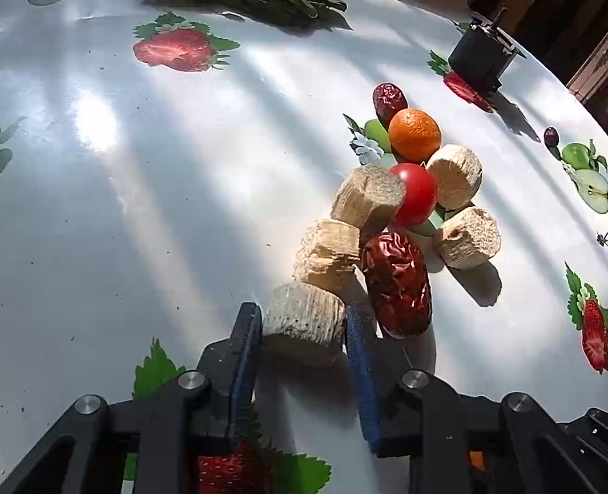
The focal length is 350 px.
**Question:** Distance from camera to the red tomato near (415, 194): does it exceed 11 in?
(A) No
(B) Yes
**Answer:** (A)

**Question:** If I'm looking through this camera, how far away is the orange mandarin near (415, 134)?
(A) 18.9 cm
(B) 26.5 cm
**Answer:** (A)

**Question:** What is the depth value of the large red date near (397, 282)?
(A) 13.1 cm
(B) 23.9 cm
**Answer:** (A)

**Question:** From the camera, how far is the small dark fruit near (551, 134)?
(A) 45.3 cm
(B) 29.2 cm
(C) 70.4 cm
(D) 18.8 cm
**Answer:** (B)

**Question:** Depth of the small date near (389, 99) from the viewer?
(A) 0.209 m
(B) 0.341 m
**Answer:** (A)

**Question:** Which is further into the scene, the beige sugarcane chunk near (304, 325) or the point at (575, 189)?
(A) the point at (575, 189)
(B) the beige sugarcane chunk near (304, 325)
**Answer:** (A)

